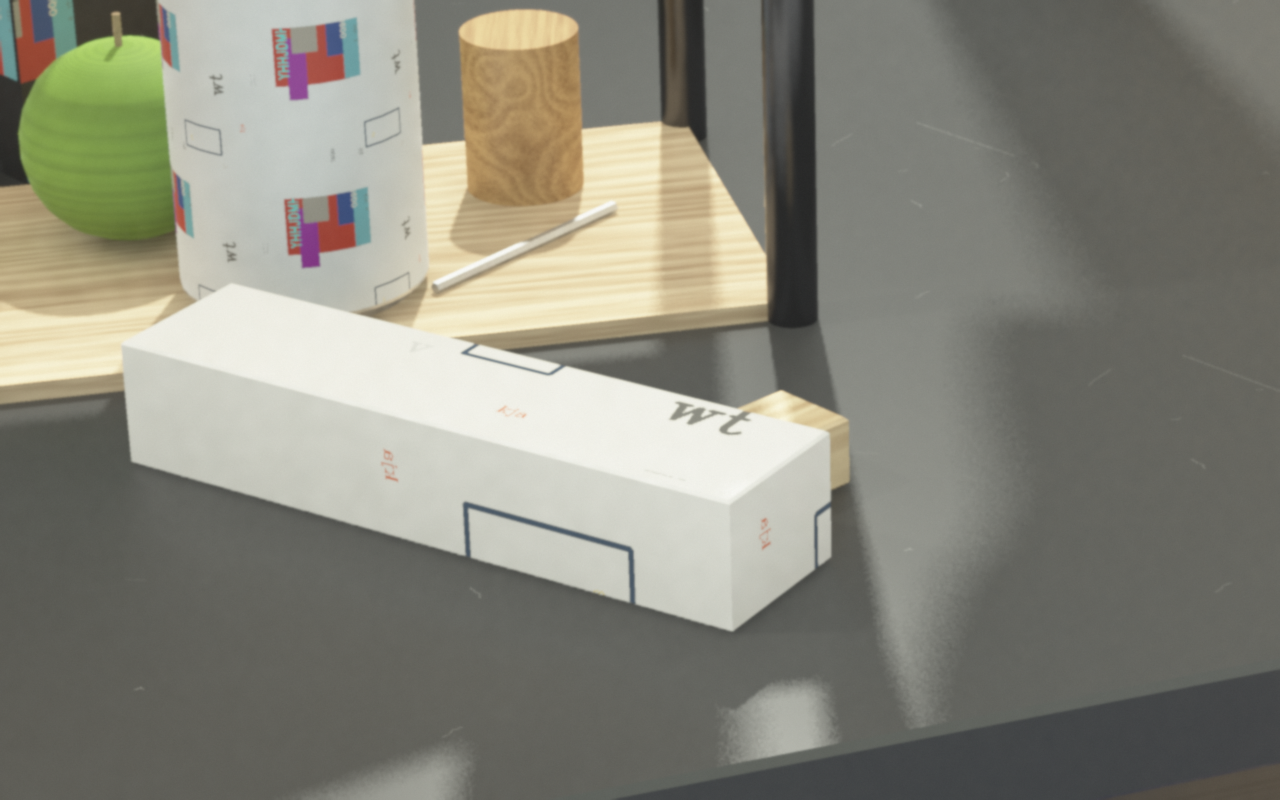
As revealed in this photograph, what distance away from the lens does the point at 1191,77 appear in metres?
1.349

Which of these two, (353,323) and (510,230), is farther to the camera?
(510,230)

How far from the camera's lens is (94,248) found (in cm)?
122.6

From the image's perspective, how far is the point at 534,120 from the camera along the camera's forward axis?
1.235 metres

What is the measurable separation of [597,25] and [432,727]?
505mm

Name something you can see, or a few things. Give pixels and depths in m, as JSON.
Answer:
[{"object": "cylinder", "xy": [522, 107], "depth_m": 1.232}]

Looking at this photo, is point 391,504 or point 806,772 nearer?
point 806,772

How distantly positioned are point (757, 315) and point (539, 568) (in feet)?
0.565

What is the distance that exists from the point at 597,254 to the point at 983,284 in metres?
0.117

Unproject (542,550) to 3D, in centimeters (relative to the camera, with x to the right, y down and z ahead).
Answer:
(-2.5, 3.9, 102.3)

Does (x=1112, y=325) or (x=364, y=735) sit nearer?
(x=364, y=735)

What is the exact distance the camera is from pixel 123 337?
1.163m

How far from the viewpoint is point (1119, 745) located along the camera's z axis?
970mm

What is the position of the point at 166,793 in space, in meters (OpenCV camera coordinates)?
(-0.111, 0.092, 0.934)

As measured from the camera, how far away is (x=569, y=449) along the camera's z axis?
101.2cm

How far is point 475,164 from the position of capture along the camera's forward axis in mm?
1249

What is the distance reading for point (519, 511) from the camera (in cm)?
102.2

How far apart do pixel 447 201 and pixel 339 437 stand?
8.51 inches
